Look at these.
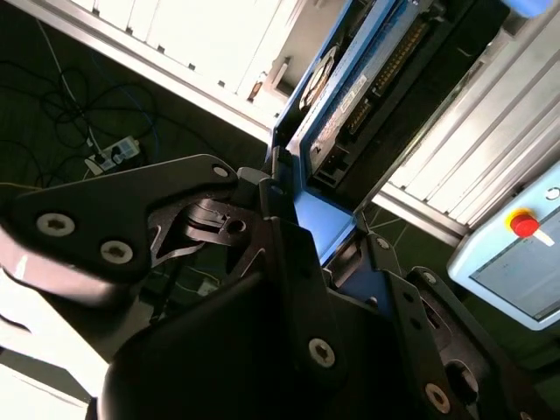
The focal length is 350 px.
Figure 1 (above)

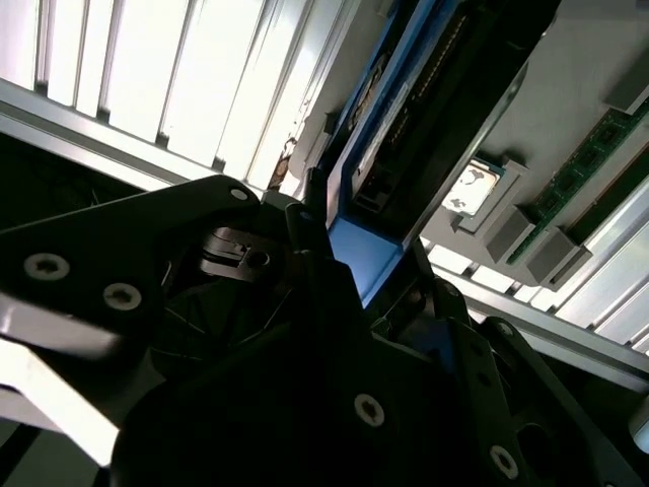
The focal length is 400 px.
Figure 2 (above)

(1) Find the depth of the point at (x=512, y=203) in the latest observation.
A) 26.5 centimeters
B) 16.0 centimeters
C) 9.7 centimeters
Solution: A
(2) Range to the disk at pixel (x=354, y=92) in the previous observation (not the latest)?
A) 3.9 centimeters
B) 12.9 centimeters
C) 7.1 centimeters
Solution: B
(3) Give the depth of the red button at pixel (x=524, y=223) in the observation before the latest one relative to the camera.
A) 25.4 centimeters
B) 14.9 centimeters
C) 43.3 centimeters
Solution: C
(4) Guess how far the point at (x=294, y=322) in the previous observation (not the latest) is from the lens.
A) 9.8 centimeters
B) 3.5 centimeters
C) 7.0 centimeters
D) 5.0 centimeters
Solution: C
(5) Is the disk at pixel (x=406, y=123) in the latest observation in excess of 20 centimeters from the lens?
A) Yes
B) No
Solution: B
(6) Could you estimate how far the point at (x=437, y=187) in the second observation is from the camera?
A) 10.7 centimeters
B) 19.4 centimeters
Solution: A
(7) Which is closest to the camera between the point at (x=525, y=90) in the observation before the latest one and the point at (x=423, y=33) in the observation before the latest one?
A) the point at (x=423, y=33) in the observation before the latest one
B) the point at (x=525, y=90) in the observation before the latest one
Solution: A
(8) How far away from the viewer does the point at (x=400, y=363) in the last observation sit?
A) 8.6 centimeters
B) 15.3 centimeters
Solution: A
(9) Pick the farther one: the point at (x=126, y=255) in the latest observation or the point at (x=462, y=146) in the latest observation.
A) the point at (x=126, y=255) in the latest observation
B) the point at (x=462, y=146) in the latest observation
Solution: B
